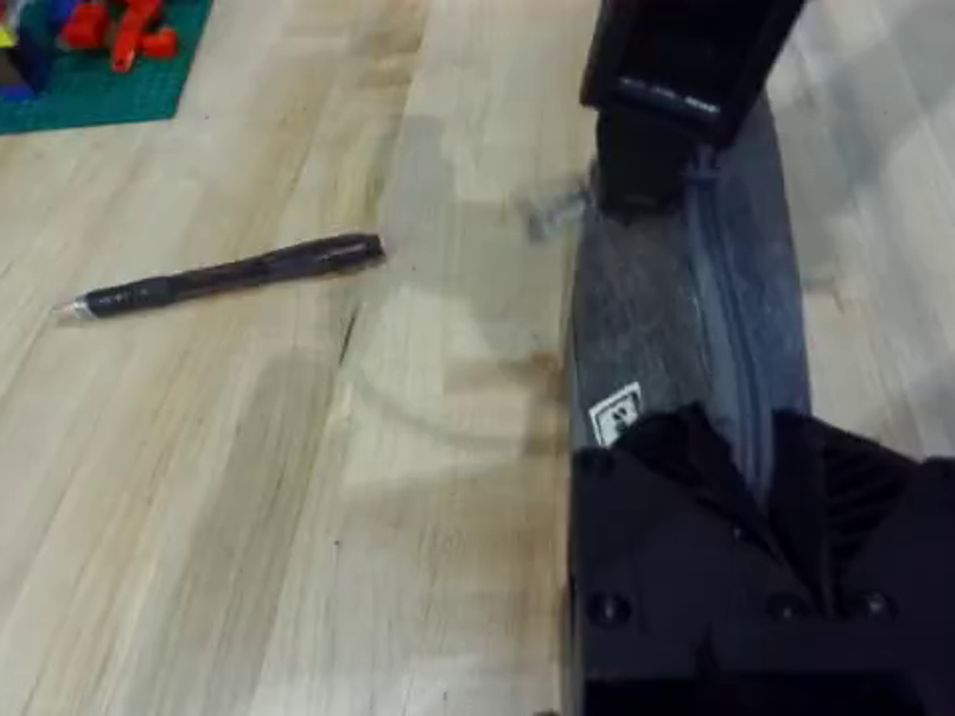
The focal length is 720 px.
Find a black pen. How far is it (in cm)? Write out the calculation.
Location: (225, 275)
Edges: (54, 310), (381, 245)
Span in the image = sqrt((381 - 54)**2 + (310 - 245)**2) = 333 px
True span ~ 14.9 cm
Depth = focal length * true span / span in the image = 720 * 14.9 / 333 = 32.2 cm
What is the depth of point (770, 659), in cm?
9.4
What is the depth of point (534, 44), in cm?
43.7
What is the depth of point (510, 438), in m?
0.277
